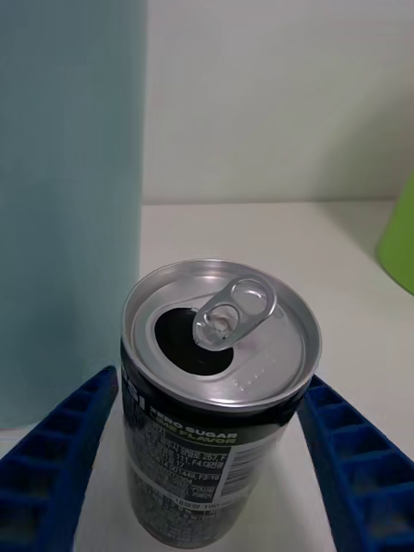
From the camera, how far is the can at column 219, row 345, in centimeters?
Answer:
8.6 centimeters.
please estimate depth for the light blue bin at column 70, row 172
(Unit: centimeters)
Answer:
10.9 centimeters.
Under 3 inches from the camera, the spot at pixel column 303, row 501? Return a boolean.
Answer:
False
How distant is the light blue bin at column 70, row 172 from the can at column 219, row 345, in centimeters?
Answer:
7.3 centimeters.
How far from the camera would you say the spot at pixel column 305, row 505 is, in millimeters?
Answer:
149 millimeters.
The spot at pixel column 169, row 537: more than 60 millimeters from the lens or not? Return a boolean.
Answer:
True
